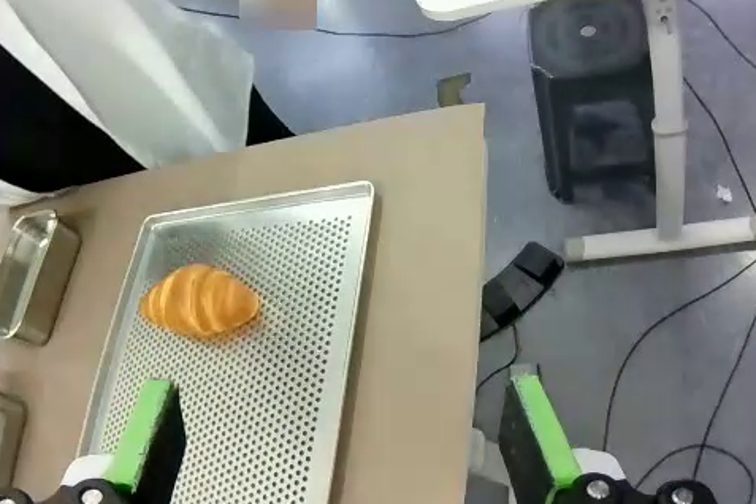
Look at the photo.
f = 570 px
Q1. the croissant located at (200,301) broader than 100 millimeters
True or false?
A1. false

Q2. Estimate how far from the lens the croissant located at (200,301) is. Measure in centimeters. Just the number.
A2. 51.3

